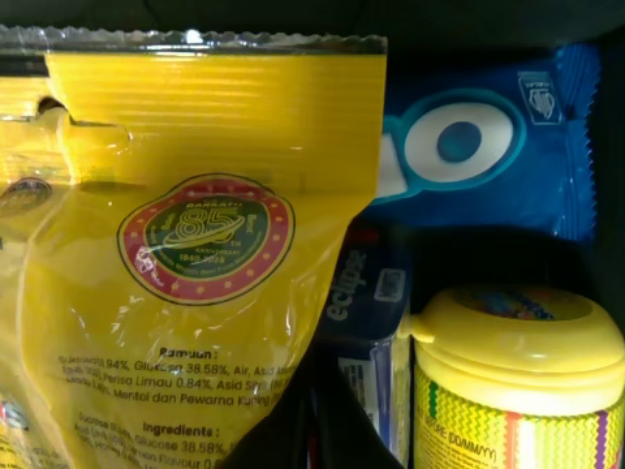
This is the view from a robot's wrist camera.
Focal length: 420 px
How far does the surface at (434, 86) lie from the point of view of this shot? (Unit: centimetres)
10.7
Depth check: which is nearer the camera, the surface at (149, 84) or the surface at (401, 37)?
surface at (149, 84)
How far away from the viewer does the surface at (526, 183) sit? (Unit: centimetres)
11.2
